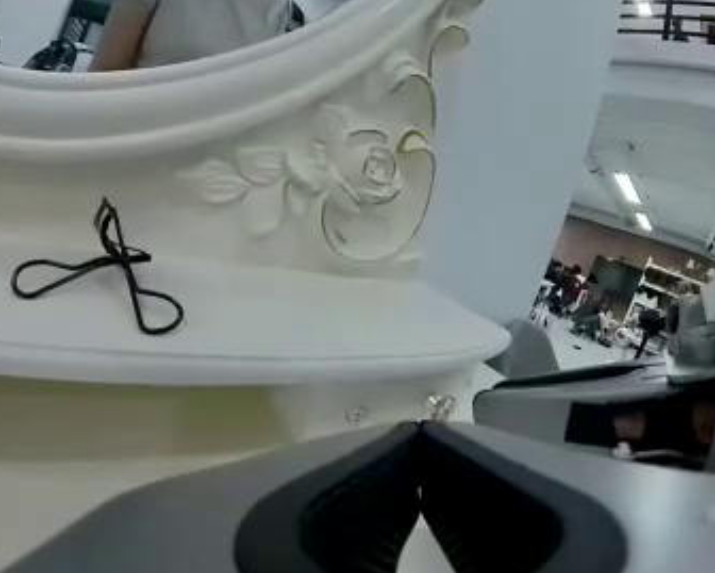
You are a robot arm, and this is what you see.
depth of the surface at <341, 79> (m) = 0.210
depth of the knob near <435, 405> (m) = 0.237
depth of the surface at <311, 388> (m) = 0.188
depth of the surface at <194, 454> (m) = 0.178
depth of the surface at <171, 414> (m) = 0.198
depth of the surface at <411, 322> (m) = 0.238
